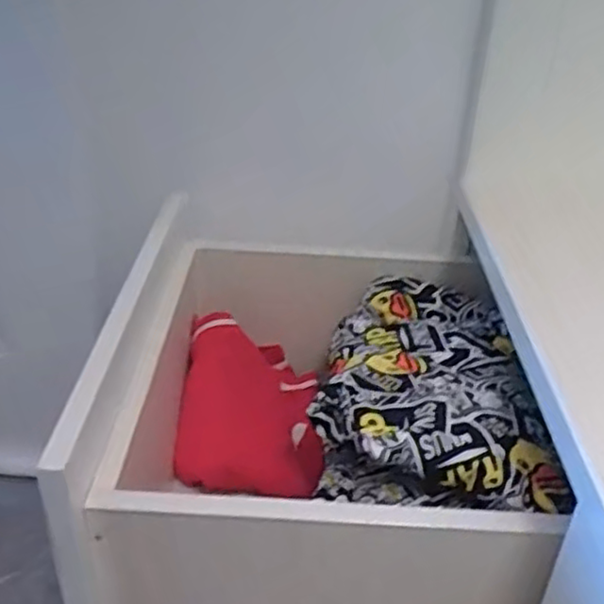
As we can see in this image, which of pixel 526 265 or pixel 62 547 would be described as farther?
pixel 526 265

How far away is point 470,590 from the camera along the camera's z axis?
562mm

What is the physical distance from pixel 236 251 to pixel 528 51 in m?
0.408

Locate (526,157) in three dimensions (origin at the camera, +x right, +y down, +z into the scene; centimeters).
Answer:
(27.1, -17.5, 83.9)

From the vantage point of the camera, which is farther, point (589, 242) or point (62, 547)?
point (589, 242)

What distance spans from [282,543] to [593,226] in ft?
1.898

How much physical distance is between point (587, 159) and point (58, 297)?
69.4 cm

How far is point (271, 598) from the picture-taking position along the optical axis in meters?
0.574

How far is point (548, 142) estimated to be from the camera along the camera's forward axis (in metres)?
0.839

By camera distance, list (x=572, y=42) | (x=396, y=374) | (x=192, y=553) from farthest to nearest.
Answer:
1. (x=572, y=42)
2. (x=396, y=374)
3. (x=192, y=553)

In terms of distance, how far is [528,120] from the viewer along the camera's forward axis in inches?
32.46

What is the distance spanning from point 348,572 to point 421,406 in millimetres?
157

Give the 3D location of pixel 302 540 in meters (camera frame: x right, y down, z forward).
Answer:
(0.000, 0.185, 0.535)

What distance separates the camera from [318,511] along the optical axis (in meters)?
0.526

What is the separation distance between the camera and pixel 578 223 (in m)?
0.870

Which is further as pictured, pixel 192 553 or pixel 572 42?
pixel 572 42

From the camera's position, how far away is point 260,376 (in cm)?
90.6

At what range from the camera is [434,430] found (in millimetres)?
591

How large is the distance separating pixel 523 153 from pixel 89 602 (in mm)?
673

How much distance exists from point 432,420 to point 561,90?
450mm

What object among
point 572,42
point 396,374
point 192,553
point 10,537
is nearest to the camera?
point 192,553

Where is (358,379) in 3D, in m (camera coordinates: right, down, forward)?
(0.055, 0.076, 0.672)

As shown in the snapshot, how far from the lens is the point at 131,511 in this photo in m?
0.520
